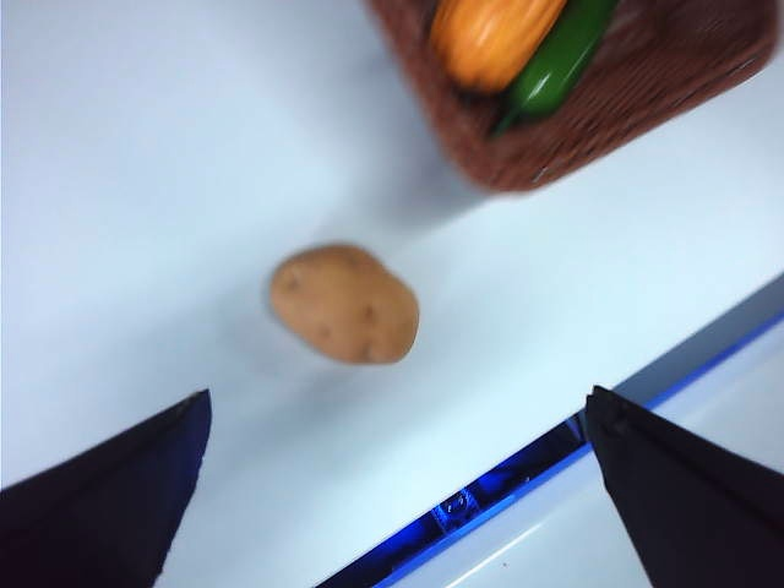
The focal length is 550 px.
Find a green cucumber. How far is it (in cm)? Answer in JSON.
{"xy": [540, 88], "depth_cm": 32.6}
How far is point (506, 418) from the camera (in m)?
0.369
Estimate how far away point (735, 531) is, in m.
0.084
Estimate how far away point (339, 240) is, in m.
0.371
